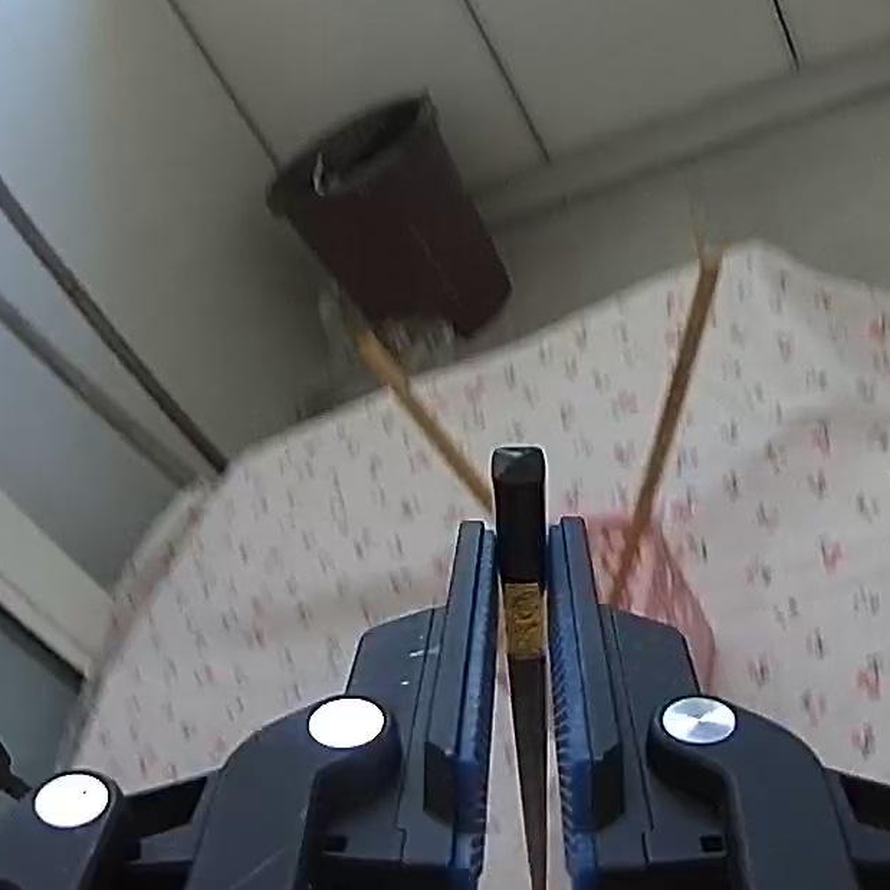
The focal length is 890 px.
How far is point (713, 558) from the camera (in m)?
0.447
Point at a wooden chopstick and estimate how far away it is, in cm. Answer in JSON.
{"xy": [646, 511], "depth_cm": 34.6}
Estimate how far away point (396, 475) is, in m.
0.616
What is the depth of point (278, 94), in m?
1.279
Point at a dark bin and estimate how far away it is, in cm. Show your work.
Location: (381, 206)
Edges: (323, 265), (471, 199)
Size in pixels = √((471 - 323)² + (265 - 199)²) = 162 px
Physical size ≈ 21.3 cm
Depth = focal length · physical size / size in pixels = 890 · 21.3 / 162 = 117.0 cm
